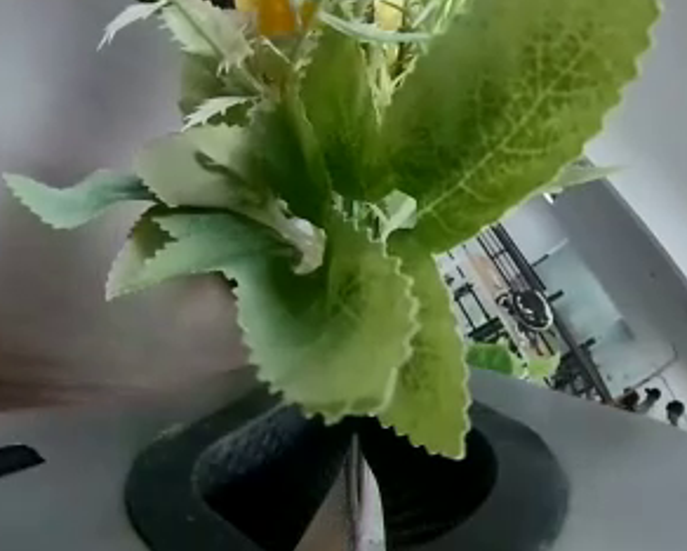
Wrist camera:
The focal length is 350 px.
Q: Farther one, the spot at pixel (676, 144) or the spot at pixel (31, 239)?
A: The spot at pixel (676, 144) is deeper.
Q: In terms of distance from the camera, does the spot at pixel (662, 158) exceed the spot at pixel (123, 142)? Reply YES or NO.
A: YES
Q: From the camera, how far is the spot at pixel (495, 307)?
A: Approximately 221.4 cm.
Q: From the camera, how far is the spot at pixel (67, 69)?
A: Estimated at 36.3 cm.
